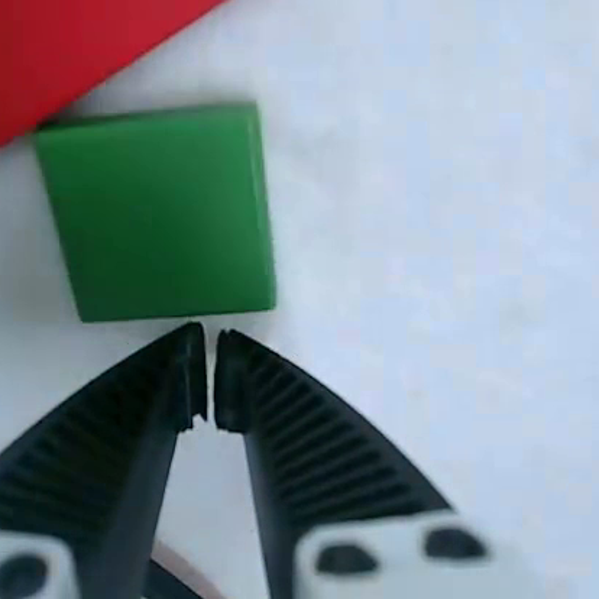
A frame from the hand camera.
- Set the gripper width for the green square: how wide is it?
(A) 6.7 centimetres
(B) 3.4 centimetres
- (B)
